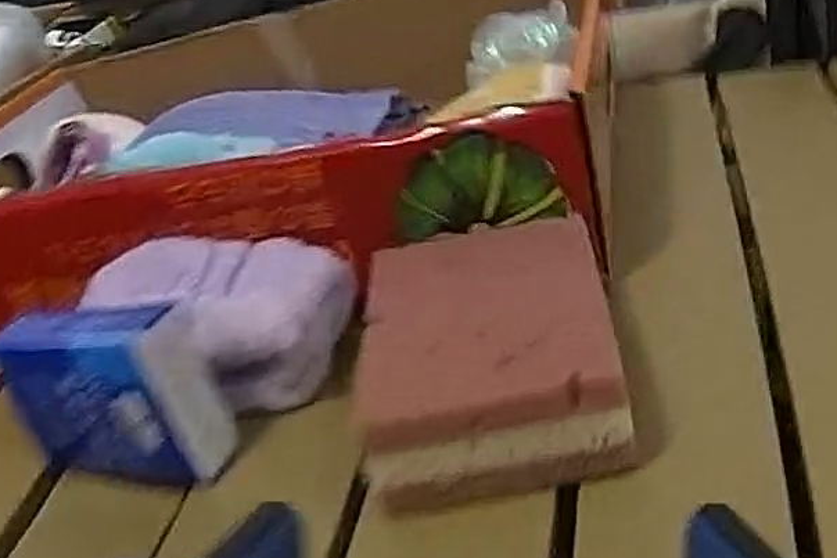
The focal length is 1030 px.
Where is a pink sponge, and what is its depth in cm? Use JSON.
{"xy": [488, 385], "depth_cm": 25.9}
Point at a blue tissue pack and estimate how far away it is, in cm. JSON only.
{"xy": [118, 392], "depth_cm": 28.3}
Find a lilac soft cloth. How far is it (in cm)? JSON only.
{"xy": [272, 305], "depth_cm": 31.7}
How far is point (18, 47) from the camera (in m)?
0.581
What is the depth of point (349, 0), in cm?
53.7
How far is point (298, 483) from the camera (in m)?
0.290
